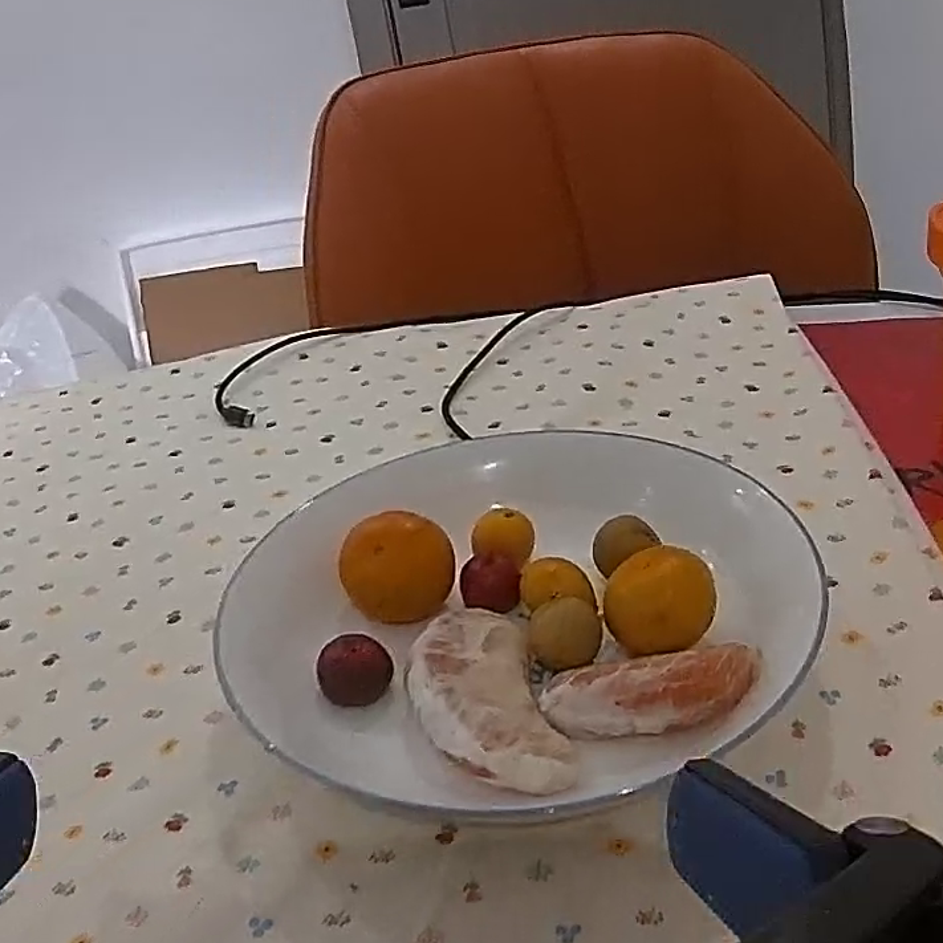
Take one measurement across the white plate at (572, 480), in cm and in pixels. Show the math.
Real span: about 20.0 cm
Opposite edges: (218, 671), (825, 585)
Span in pixels = sqrt((825 - 218)^2 + (671 - 585)^2) = 613 px
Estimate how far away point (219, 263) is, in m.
1.83
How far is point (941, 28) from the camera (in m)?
1.12
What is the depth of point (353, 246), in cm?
68.5
